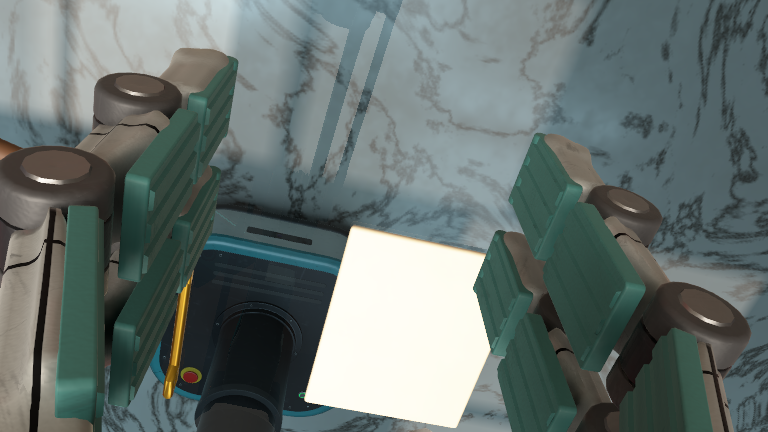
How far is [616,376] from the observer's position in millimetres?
110

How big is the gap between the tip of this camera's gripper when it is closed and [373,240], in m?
0.312

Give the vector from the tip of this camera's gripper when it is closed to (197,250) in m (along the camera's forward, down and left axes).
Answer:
(0.004, 0.007, 0.039)

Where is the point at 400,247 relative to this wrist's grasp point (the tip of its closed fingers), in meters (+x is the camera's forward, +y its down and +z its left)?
(0.315, 0.021, -0.016)

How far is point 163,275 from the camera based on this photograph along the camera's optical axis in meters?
0.122

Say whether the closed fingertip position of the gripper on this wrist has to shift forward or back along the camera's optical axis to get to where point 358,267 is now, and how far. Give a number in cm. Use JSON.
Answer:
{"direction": "forward", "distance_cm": 32.2}

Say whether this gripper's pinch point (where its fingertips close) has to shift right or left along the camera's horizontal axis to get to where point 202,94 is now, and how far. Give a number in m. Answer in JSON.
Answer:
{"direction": "left", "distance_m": 0.030}

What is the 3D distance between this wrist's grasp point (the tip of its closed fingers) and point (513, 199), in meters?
0.038

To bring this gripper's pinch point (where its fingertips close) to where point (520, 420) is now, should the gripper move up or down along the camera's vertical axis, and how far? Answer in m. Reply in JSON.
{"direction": "down", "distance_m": 0.040}

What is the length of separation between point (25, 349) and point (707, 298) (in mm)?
95

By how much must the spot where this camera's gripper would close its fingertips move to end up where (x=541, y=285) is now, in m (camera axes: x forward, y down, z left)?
(0.002, 0.015, -0.040)

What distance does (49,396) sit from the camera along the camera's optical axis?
0.063 meters

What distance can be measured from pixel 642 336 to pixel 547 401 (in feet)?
0.084

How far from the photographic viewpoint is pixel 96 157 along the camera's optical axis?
9.5 cm

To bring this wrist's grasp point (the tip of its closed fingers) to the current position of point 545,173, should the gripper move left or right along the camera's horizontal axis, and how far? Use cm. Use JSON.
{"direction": "right", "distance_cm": 3.9}

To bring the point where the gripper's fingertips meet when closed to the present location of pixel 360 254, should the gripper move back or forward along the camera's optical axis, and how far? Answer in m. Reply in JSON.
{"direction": "forward", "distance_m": 0.317}

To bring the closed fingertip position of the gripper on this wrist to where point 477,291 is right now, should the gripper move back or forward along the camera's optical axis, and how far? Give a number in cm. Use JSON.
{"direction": "forward", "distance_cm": 2.5}

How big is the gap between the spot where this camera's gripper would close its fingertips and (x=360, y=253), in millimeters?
318

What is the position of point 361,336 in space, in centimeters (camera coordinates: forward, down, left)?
(50.3, 9.1, 1.7)

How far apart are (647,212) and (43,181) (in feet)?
0.347
